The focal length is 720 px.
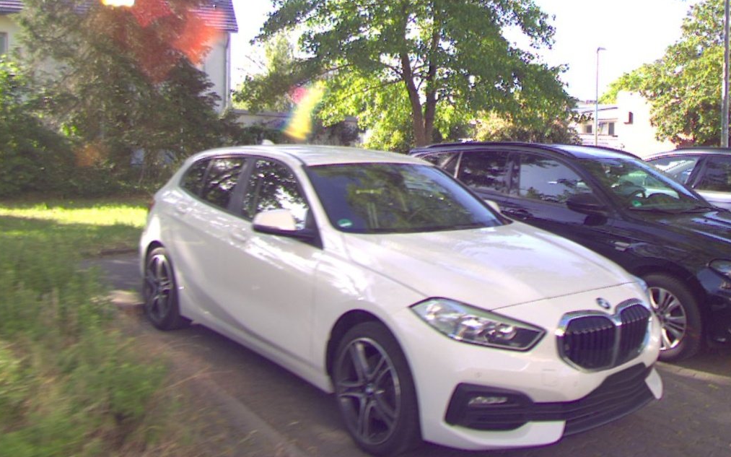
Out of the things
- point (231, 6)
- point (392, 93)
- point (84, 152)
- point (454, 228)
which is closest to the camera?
point (454, 228)

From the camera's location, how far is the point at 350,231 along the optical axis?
3.99 metres

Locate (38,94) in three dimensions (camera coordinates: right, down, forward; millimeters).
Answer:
(-8332, -3315, 18511)

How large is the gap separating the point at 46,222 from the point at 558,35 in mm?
14020

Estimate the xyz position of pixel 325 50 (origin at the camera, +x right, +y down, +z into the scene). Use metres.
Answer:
(-0.93, -3.92, 16.24)

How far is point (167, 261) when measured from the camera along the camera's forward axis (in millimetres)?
5661

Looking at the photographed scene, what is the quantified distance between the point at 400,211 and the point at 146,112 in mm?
13676

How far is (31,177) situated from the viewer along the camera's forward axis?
16964 mm

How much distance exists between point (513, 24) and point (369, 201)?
629 inches

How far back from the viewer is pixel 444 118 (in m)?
22.9

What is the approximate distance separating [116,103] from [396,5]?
705cm

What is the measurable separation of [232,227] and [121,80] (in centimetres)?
1421

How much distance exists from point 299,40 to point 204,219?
43.8 feet

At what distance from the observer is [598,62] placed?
92.1 feet

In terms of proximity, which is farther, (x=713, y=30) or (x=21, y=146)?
(x=713, y=30)

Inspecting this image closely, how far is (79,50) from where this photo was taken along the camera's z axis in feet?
65.8

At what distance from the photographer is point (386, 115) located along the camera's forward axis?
21732 millimetres

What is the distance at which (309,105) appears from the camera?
18768mm

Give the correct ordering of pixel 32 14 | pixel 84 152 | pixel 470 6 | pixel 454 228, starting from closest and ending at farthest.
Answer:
pixel 454 228, pixel 470 6, pixel 84 152, pixel 32 14

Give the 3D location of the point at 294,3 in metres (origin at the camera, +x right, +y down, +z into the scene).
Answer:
(-1.84, -5.58, 18.18)

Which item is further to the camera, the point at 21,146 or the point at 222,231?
the point at 21,146

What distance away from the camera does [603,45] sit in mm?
27991

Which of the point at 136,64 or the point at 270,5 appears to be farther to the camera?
the point at 270,5
